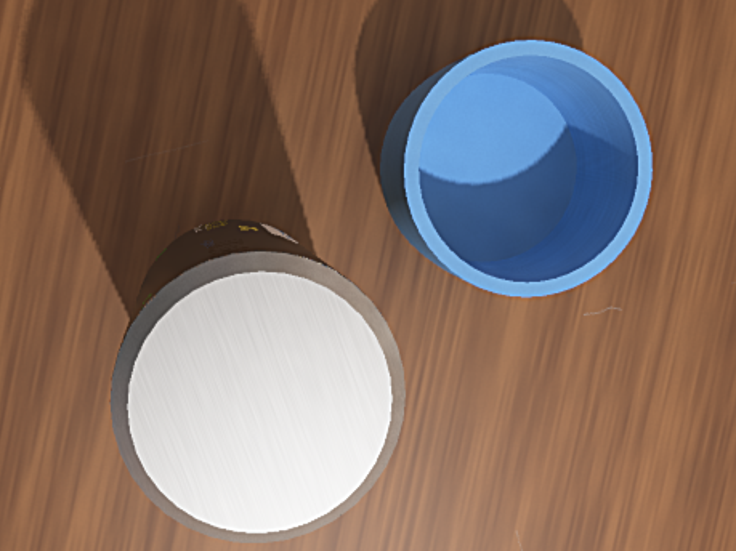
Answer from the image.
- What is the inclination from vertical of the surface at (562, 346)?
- approx. 90 deg
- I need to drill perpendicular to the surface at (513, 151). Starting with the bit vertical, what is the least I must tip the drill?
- approx. 0 deg
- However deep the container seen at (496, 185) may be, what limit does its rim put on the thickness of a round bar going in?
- approx. 6.9 centimetres
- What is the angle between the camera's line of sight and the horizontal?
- approx. 77 deg
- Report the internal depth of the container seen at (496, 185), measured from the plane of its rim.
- approx. 4.3 centimetres
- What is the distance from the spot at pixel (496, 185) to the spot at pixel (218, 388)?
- approx. 16.2 centimetres
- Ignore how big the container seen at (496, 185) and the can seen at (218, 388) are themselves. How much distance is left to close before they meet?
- approx. 2.9 centimetres
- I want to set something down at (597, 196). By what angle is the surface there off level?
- approx. 87 deg
